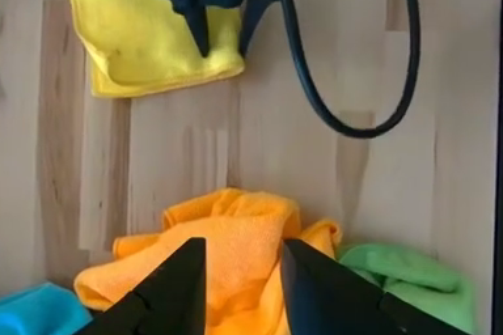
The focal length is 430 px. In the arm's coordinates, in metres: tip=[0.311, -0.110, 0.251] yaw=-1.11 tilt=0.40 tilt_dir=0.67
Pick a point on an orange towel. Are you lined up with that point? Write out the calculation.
Orange towel: at (244, 220)
Spot straight below the gripper: (251, 223)
Error right in the picture ~ -0.005 m
Error up in the picture ~ 0.003 m
Picture right, in the arm's axes = (cos(yaw), sin(yaw)) = (cos(-1.11), sin(-1.11)) = (0.445, -0.896)
Picture up, in the arm's axes = (-sin(yaw), cos(yaw)) = (0.896, 0.445)
Move = error right * picture right + error up * picture up = -0.005 * (0.445, -0.896) + 0.003 * (0.896, 0.445) = (0.000, 0.006) m
Goal = tip + move = (0.311, -0.110) + (0.000, 0.006) = (0.311, -0.104) m
Length of the move = sqrt(0.000**2 + 0.006**2) = 0.006 m
Lined up (within 0.02 m)? 0.006 < 0.02, so yes
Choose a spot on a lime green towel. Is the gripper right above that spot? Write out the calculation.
Lime green towel: at (396, 267)
Spot straight below the gripper: (251, 223)
Error right in the picture ~ 0.114 m
Error up in the picture ~ -0.036 m
Picture right, in the arm's axes = (cos(yaw), sin(yaw)) = (cos(-1.11), sin(-1.11)) = (0.445, -0.896)
Picture up, in the arm's axes = (-sin(yaw), cos(yaw)) = (0.896, 0.445)
Move = error right * picture right + error up * picture up = 0.114 * (0.445, -0.896) + (-0.036) * (0.896, 0.445) = (0.018, -0.118) m
Goal = tip + move = (0.311, -0.110) + (0.018, -0.118) = (0.329, -0.228) m
Length of the move = sqrt(0.018**2 + (-0.118)**2) = 0.119 m
Lined up (within 0.02 m)? 0.119 >= 0.02, so no
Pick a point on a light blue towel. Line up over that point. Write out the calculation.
Light blue towel: at (41, 314)
Spot straight below the gripper: (251, 223)
Error right in the picture ~ -0.177 m
Error up in the picture ~ -0.078 m
Picture right, in the arm's axes = (cos(yaw), sin(yaw)) = (cos(-1.11), sin(-1.11)) = (0.445, -0.896)
Picture up, in the arm's axes = (-sin(yaw), cos(yaw)) = (0.896, 0.445)
Move = error right * picture right + error up * picture up = -0.177 * (0.445, -0.896) + (-0.078) * (0.896, 0.445) = (-0.149, 0.124) m
Goal = tip + move = (0.311, -0.110) + (-0.149, 0.124) = (0.162, 0.014) m
Length of the move = sqrt((-0.149)**2 + 0.124**2) = 0.194 m
Already lined up (within 0.02 m)? 0.194 >= 0.02, so no
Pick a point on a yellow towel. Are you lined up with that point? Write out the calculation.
Yellow towel: at (148, 62)
Spot straight below the gripper: (251, 223)
Error right in the picture ~ -0.086 m
Error up in the picture ~ 0.137 m
Picture right, in the arm's axes = (cos(yaw), sin(yaw)) = (cos(-1.11), sin(-1.11)) = (0.445, -0.896)
Picture up, in the arm's axes = (-sin(yaw), cos(yaw)) = (0.896, 0.445)
Move = error right * picture right + error up * picture up = -0.086 * (0.445, -0.896) + 0.137 * (0.896, 0.445) = (0.084, 0.138) m
Goal = tip + move = (0.311, -0.110) + (0.084, 0.138) = (0.395, 0.028) m
Length of the move = sqrt(0.084**2 + 0.138**2) = 0.162 m
Lined up (within 0.02 m)? 0.162 >= 0.02, so no
